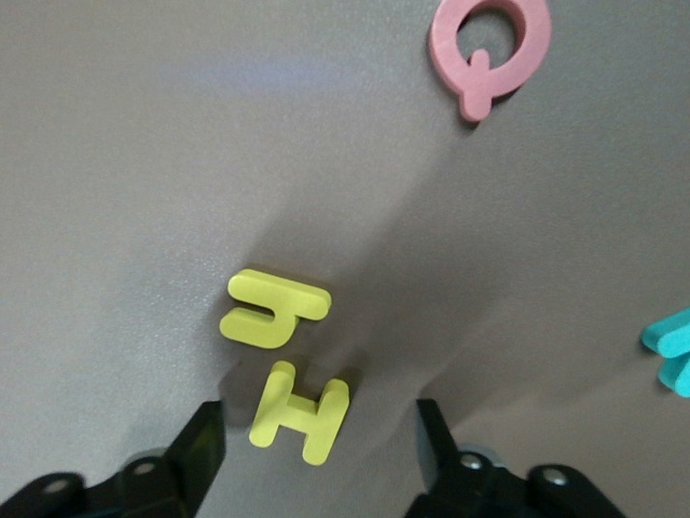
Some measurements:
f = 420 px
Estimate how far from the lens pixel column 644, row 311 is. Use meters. The depth is 0.138 meters.
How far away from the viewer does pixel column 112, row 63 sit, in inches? It's about 5.0 inches away.
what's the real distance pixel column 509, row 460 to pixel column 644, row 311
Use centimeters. It comes to 7.1 centimeters.
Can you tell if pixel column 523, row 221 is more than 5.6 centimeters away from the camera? Yes.
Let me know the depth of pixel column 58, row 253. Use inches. 5.6 inches, roughly.
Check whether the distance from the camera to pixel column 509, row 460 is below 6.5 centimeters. No.
